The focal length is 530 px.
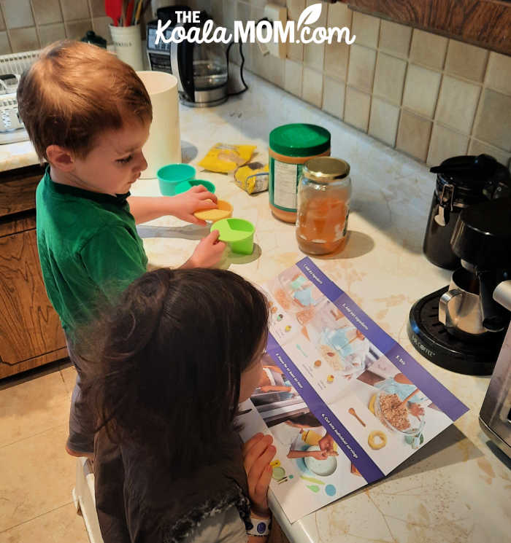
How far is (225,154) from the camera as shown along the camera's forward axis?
4.73ft

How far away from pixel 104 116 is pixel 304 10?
0.88m

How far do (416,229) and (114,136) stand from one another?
67 cm

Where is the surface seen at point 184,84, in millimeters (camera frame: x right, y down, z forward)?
(-229, -602, 1719)

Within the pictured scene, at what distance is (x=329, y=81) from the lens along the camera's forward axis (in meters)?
1.48

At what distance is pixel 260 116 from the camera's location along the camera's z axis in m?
1.69

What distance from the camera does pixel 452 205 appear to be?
3.11 ft

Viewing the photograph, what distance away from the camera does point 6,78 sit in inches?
61.4

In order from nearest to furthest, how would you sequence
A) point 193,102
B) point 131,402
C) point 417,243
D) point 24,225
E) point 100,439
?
point 131,402 < point 100,439 < point 417,243 < point 24,225 < point 193,102

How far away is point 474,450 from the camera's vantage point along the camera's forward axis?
74cm

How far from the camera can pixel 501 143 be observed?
42.4 inches

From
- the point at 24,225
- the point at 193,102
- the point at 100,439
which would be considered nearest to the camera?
the point at 100,439

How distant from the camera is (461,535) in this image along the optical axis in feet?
2.11

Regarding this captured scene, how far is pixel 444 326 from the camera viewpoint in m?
0.88

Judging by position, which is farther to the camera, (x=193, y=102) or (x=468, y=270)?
(x=193, y=102)

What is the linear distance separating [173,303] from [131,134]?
0.37 m

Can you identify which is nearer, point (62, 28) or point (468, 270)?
point (468, 270)

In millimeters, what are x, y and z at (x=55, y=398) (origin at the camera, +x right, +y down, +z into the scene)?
(-687, 436, 1831)

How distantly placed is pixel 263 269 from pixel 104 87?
44 centimetres

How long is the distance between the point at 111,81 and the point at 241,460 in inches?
23.6

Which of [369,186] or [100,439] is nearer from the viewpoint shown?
[100,439]

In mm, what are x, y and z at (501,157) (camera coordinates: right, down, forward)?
(499, -233, 1084)

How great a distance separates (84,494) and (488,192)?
1.12 metres
